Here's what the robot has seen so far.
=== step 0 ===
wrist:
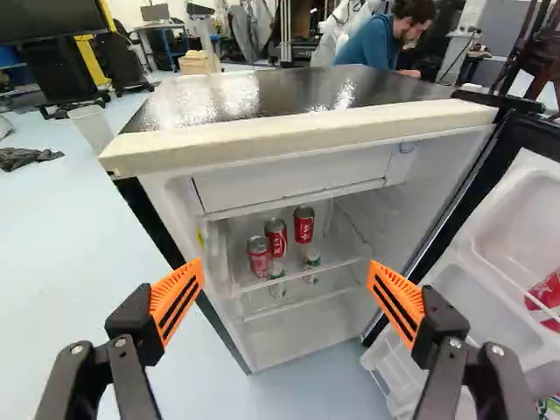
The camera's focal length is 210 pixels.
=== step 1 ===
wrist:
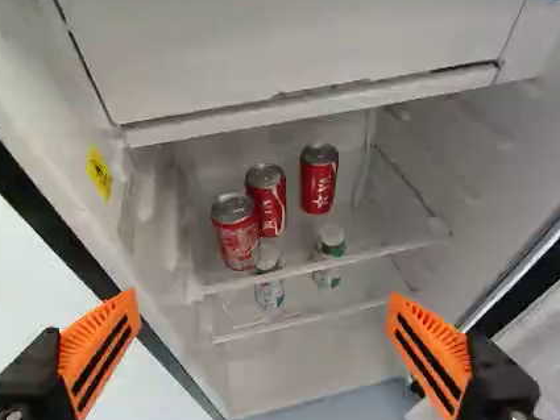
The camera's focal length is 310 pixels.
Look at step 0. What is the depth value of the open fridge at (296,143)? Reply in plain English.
Roughly 20.6 cm.
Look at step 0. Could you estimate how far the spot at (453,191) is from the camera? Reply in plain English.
Somewhere near 33.3 cm.
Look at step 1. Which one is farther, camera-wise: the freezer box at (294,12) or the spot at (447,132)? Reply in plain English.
The spot at (447,132) is the farther one.
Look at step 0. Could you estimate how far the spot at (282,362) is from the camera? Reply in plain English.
Close to 71.5 cm.
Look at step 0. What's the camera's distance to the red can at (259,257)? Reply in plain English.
The depth is 48.1 cm.
